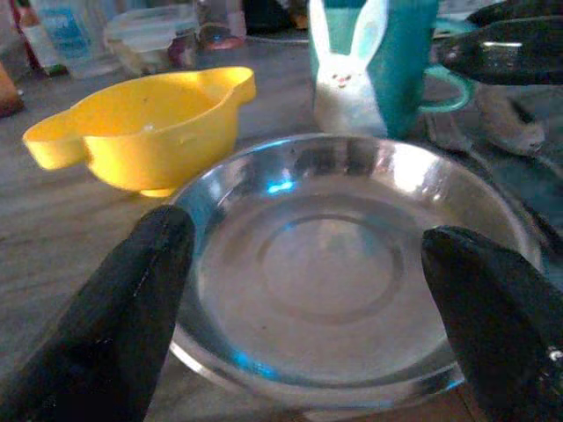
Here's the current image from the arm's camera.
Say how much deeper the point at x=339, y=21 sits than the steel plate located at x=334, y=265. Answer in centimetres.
3 cm.

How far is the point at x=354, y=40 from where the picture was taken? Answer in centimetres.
20 cm.

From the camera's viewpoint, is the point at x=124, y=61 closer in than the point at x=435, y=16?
No.

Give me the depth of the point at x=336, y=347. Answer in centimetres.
14 cm.

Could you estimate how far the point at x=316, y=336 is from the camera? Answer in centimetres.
14 cm.

